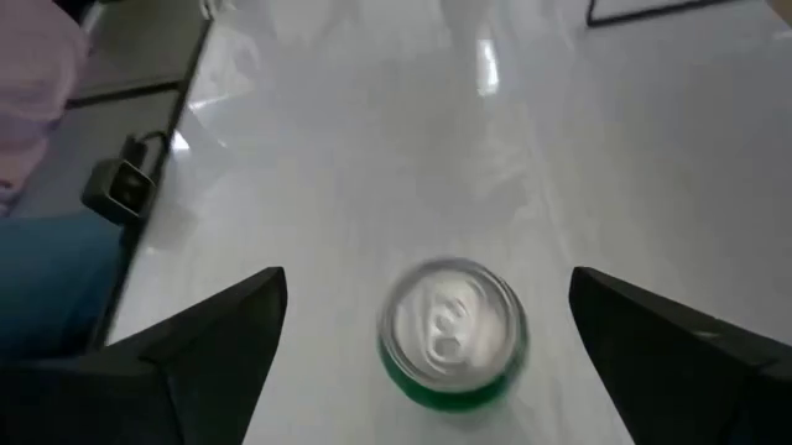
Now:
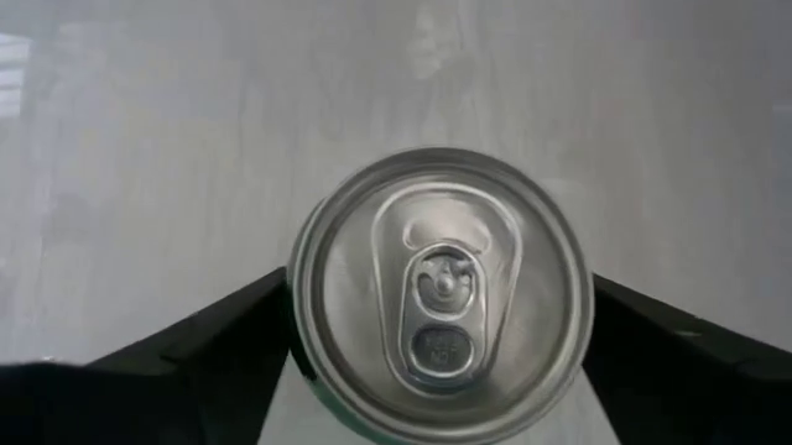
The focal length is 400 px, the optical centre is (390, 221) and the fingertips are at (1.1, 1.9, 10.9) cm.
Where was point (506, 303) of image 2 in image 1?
[477, 328]
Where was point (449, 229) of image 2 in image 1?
[454, 294]
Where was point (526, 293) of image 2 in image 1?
[488, 324]
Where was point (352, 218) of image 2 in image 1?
[409, 290]
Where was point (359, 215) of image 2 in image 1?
[413, 289]
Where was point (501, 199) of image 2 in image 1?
[480, 281]
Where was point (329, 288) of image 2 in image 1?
[398, 322]
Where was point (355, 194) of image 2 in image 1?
[411, 279]
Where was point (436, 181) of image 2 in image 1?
[449, 273]
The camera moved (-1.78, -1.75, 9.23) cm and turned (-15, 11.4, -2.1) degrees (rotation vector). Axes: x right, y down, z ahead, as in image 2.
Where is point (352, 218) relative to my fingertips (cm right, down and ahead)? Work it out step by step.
In image 1: (409, 290)
Lens distortion: small
Corrected for the turn = (409, 290) rotated by (15, -11.4, 2.1) degrees = (328, 184)
Disparity in y = 184 - 218 = -34 px
Pixels from centre = 184 - 221 = -37 px
Depth = (focal length * move down - pixels from centre * move ahead) / disparity = (400 * (-1.75) - (-37) * 9.23) / (-34) = (-700 - (-341.51)) / (-34) = -358.49 / (-34) = 10.5 cm
Right of the camera = (x - centre x) * depth / focal length = (352 - 390) * 10.5 / 400 = -1.0 cm
Down from the camera = (y - centre y) * depth / focal length = (218 - 221) * 10.5 / 400 = -0.1 cm
Offset = (right, down, depth) - fingertips = (-1.0, -0.1, 10.5) - (1.1, 1.9, 10.9) = (-2.1, -2.0, -0.4) cm
If I closed now, would that point be between the fingertips? no
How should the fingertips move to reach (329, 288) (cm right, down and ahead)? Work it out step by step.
In image 1: (398, 322)
Lens distortion: small
Corrected for the turn = (398, 322) rotated by (15, -11.4, 2.1) degrees = (316, 214)
Disparity in y = 214 - 288 = -74 px
Pixels from centre = 214 - 221 = -7 px
Depth = (focal length * move down - pixels from centre * move ahead) / disparity = (400 * (-1.75) - (-7) * 9.23) / (-74) = (-700 - (-64.61)) / (-74) = -635.39 / (-74) = 8.6 cm
Right of the camera = (x - centre x) * depth / focal length = (329 - 390) * 8.6 / 400 = -1.3 cm
Down from the camera = (y - centre y) * depth / focal length = (288 - 221) * 8.6 / 400 = 1.4 cm
Offset = (right, down, depth) - fingertips = (-1.3, 1.4, 8.6) - (1.1, 1.9, 10.9) = (-2.4, -0.5, -2.3) cm
If I closed now, would that point be between the fingertips? maybe
